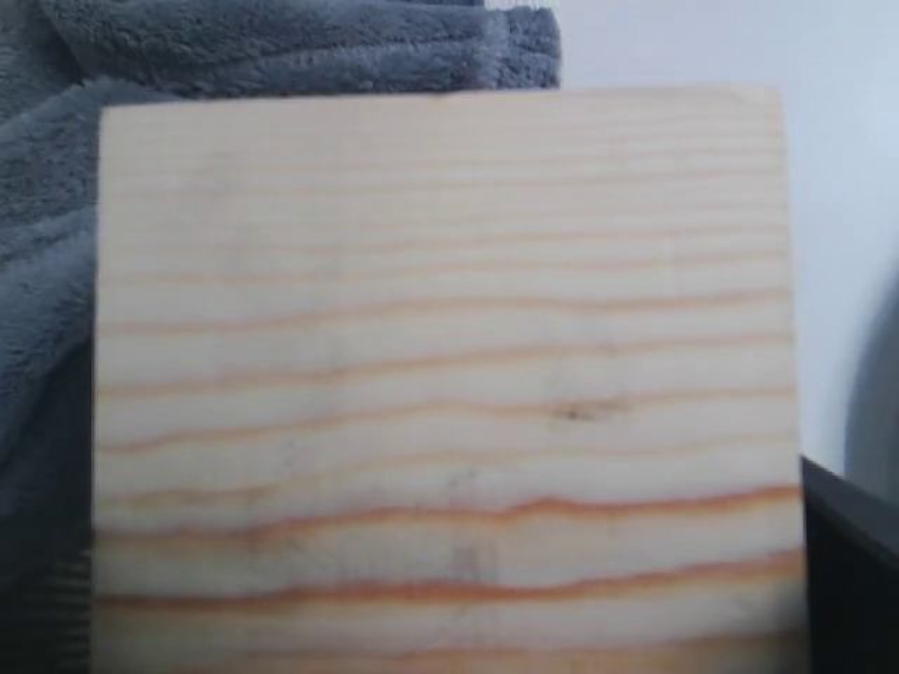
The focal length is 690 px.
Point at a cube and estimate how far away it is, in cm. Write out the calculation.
Location: (450, 365)
Edge pixels: (94, 381), (794, 381)
Size in the image = 794 − 94 = 700 px
True size ≈ 6.8 cm
Distance from the camera = focal length × true size / size in the image = 690 × 6.8 / 700 = 6.7 cm
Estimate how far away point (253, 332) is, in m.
0.067
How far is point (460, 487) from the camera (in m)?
0.064
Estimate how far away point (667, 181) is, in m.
0.069
